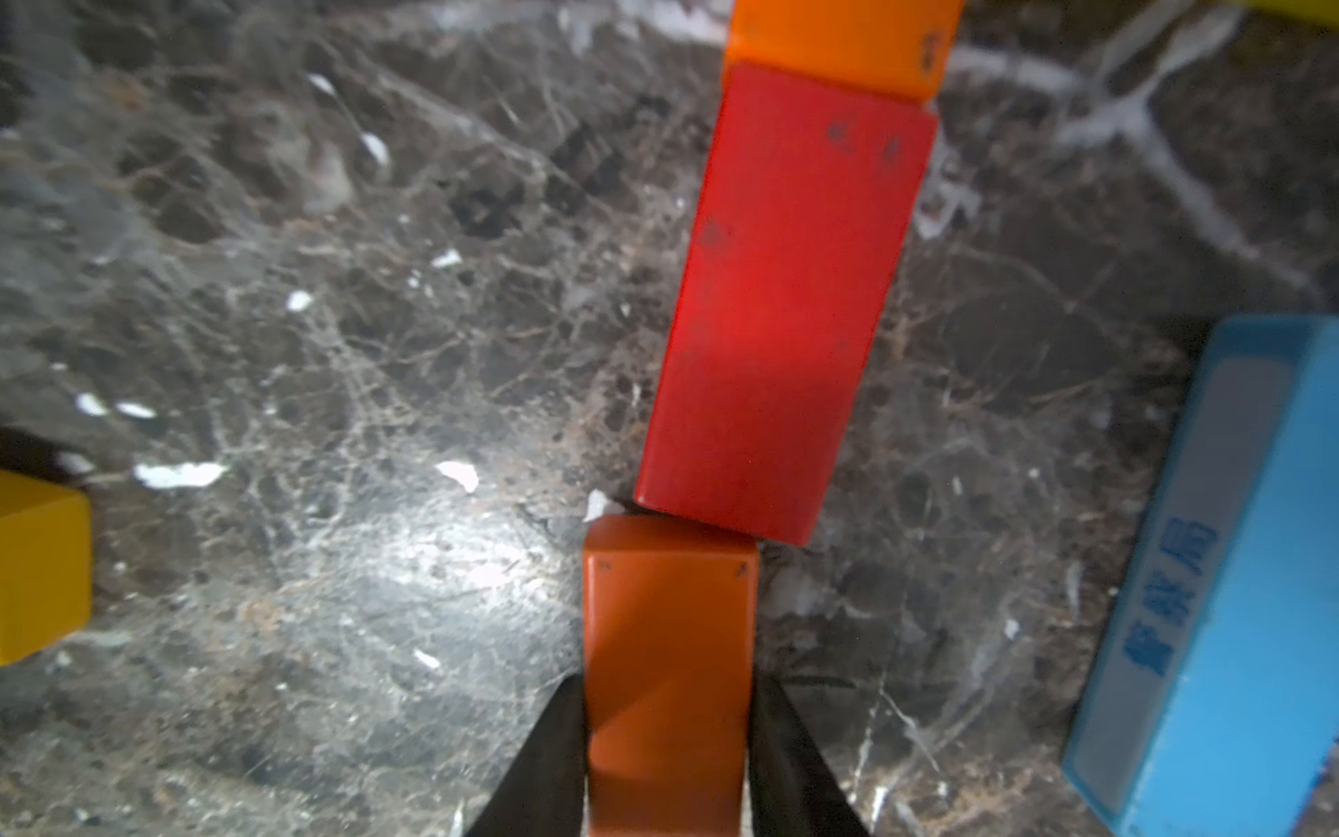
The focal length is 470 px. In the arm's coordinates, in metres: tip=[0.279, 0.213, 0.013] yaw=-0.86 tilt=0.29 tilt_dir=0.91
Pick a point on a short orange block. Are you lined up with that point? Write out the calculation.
Short orange block: pixel (667, 637)
Going straight down, the gripper lands at: (666, 697)
Gap right in the picture ≈ 0.001 m
Gap up in the picture ≈ 0.020 m
Picture right, in the arm's axes = (cos(yaw), sin(yaw)) = (cos(-0.86), sin(-0.86)) = (0.652, -0.758)
Picture up, in the arm's axes = (-sin(yaw), cos(yaw)) = (0.758, 0.652)
Move = gap right * picture right + gap up * picture up = 0.001 * (0.652, -0.758) + 0.020 * (0.758, 0.652) = (0.016, 0.012) m
Goal = tip + move = (0.279, 0.213) + (0.016, 0.012) = (0.295, 0.225) m
Length of the move = sqrt(0.016^2 + 0.012^2) = 0.02000 m
Lined up (within 0.02 m)? 0.02000 >= 0.02, so no
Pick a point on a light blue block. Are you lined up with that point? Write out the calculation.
Light blue block: pixel (1218, 581)
Going straight down, the gripper lands at: (666, 697)
Gap right in the picture ≈ 0.088 m
Gap up in the picture ≈ 0.033 m
Picture right, in the arm's axes = (cos(yaw), sin(yaw)) = (cos(-0.86), sin(-0.86)) = (0.652, -0.758)
Picture up, in the arm's axes = (-sin(yaw), cos(yaw)) = (0.758, 0.652)
Move = gap right * picture right + gap up * picture up = 0.088 * (0.652, -0.758) + 0.033 * (0.758, 0.652) = (0.082, -0.045) m
Goal = tip + move = (0.279, 0.213) + (0.082, -0.045) = (0.361, 0.168) m
Length of the move = sqrt(0.082^2 + (-0.045)^2) = 0.094 m
Lined up (within 0.02 m)? 0.094 >= 0.02, so no
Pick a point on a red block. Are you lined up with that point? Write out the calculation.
Red block: pixel (783, 305)
Going straight down, the gripper lands at: (666, 697)
Gap right in the picture ≈ 0.017 m
Gap up in the picture ≈ 0.071 m
Picture right, in the arm's axes = (cos(yaw), sin(yaw)) = (cos(-0.86), sin(-0.86)) = (0.652, -0.758)
Picture up, in the arm's axes = (-sin(yaw), cos(yaw)) = (0.758, 0.652)
Move = gap right * picture right + gap up * picture up = 0.017 * (0.652, -0.758) + 0.071 * (0.758, 0.652) = (0.065, 0.033) m
Goal = tip + move = (0.279, 0.213) + (0.065, 0.033) = (0.344, 0.246) m
Length of the move = sqrt(0.065^2 + 0.033^2) = 0.073 m
Lined up (within 0.02 m)? 0.073 >= 0.02, so no
